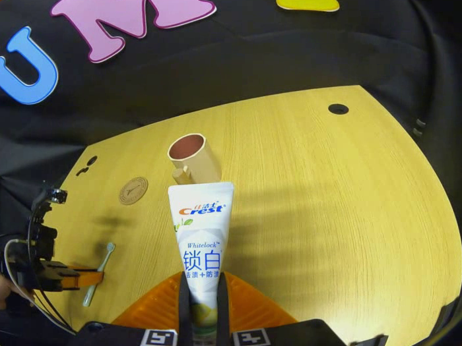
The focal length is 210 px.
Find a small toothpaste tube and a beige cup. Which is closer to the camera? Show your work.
Small toothpaste tube: pixel (201, 201), depth ≈ 15.1 cm
Beige cup: pixel (195, 162), depth ≈ 37.5 cm
Depths: 15.1 < 37.5
Closer to the camera: small toothpaste tube
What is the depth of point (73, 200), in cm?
63.1
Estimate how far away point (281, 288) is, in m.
0.24
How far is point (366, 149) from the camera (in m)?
0.33
